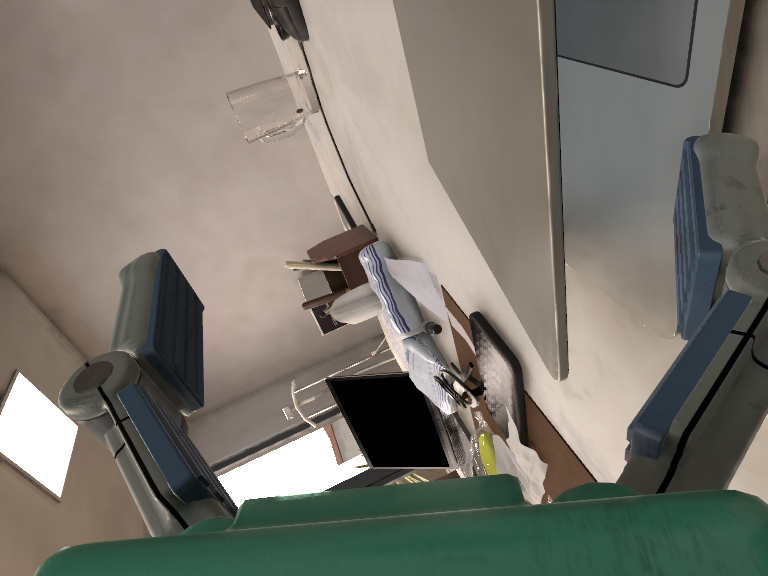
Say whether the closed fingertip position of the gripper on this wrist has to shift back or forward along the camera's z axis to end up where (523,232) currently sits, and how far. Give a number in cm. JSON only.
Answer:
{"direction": "forward", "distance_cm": 3.1}

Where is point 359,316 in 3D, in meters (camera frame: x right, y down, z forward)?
(-0.037, 0.043, 0.740)

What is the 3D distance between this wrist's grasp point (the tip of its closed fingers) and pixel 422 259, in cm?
44.0

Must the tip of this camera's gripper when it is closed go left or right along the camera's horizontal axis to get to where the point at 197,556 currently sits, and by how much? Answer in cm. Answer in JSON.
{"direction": "left", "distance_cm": 2.4}

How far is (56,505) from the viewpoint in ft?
9.260

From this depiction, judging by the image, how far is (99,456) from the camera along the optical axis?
3.428 meters

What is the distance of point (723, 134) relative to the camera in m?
0.102

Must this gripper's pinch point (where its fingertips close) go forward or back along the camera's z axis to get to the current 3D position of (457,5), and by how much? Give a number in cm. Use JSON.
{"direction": "forward", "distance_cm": 2.6}

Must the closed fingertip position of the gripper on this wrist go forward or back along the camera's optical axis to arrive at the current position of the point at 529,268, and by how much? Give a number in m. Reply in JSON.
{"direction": "forward", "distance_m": 0.037}

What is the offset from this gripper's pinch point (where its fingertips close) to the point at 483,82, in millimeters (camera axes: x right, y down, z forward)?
(24, -49, 23)

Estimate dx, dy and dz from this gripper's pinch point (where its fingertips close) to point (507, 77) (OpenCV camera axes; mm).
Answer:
(26, -41, 1)

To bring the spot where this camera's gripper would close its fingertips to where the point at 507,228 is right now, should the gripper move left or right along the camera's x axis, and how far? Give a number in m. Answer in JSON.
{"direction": "right", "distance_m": 0.038}

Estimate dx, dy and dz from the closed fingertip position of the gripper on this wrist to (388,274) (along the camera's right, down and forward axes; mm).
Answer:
(0, -6, 576)

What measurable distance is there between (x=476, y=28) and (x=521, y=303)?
0.326 ft

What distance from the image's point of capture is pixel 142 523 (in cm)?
358.5

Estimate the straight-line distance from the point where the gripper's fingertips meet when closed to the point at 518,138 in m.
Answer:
0.041

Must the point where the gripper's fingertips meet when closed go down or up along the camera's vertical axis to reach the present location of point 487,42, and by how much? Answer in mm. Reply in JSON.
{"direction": "up", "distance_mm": 54}

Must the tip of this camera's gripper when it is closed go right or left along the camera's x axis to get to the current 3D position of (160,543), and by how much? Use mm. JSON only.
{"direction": "left", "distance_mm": 29}

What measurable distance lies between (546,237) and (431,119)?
15.7cm
